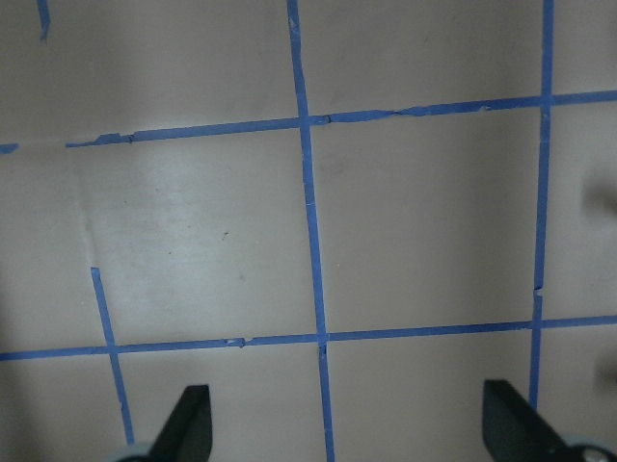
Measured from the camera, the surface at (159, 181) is forty-seven centimetres away.
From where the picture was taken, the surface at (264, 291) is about fifty centimetres away.
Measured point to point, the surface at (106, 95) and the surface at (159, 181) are ten centimetres apart.
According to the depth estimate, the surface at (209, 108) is forty-five centimetres from the camera.
